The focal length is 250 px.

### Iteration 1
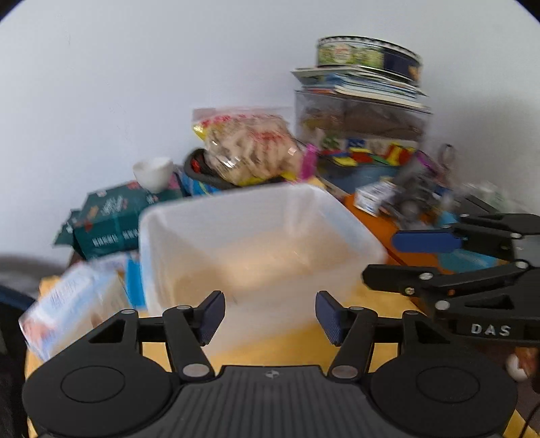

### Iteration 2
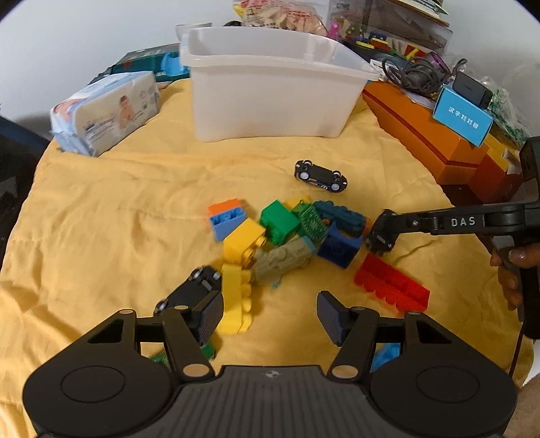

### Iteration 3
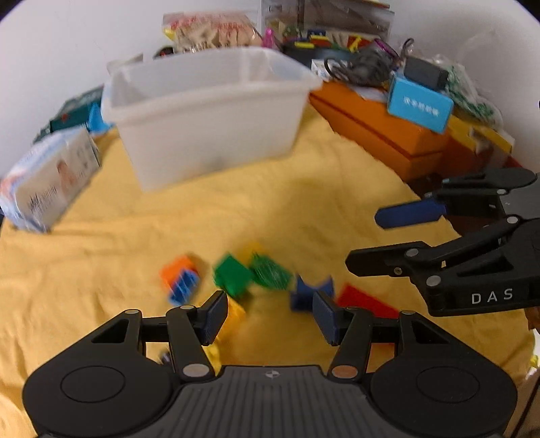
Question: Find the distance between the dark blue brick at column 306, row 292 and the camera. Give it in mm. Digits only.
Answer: 195

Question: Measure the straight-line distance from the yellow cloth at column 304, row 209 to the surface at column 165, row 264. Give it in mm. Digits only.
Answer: 166

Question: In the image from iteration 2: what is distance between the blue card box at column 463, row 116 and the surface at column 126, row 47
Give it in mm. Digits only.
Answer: 832

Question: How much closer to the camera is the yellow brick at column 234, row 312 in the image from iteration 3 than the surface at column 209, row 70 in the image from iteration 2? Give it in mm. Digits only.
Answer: 39

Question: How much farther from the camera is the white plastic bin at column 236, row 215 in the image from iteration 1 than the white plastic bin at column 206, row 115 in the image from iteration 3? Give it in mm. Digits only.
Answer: 114

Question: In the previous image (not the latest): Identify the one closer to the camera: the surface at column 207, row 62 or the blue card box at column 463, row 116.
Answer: surface at column 207, row 62

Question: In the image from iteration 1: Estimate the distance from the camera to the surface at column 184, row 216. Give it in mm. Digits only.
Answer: 326

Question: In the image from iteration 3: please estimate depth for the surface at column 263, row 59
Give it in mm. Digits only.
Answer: 346

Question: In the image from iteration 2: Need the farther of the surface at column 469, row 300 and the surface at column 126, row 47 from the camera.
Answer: surface at column 126, row 47

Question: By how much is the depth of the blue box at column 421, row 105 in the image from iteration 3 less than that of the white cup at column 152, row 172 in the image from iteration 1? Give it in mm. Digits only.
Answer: 192

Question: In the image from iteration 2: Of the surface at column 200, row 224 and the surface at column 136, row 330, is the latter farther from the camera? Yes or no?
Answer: no

